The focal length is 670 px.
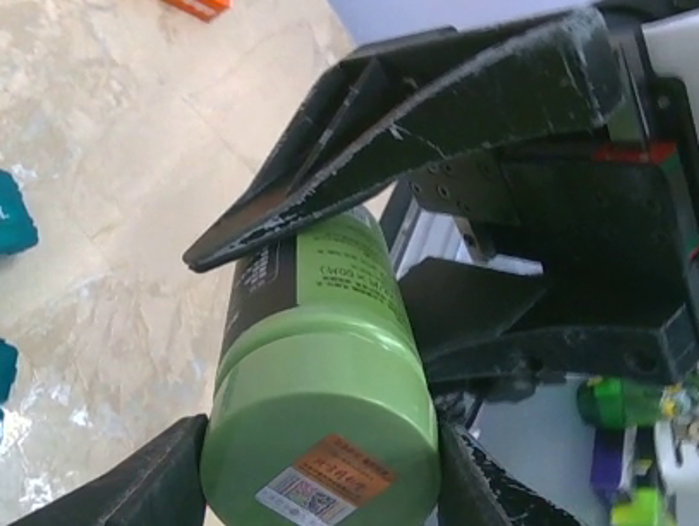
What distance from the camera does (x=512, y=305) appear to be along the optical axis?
199 mm

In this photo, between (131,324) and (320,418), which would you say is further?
(131,324)

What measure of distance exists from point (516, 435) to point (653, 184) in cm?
57.9

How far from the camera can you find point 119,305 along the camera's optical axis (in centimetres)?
38.0

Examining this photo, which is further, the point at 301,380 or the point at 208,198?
the point at 208,198

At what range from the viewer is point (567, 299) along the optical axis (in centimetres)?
18.9

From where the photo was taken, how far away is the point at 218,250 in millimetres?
187

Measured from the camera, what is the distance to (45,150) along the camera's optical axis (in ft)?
1.219

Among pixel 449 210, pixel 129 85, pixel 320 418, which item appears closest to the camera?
pixel 320 418

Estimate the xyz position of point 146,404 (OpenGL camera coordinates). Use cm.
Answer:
(-11.5, -8.1, -37.6)

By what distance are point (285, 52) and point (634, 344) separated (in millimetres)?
459

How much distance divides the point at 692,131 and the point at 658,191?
0.59 inches

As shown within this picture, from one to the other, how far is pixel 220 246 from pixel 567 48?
0.102m

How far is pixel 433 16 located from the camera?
665mm

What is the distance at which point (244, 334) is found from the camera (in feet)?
0.463

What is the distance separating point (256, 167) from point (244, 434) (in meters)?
0.393

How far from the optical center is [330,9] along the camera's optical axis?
2.090ft

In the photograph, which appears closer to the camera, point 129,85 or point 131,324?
point 131,324

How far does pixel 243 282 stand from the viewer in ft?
0.572

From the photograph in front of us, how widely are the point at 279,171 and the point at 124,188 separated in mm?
229

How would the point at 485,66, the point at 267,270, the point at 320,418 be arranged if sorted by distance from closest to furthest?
the point at 320,418 → the point at 485,66 → the point at 267,270

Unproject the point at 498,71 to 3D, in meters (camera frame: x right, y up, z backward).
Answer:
(0.032, 0.040, -0.145)

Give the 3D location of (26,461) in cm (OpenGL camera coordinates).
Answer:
(-15.7, -9.6, -31.7)
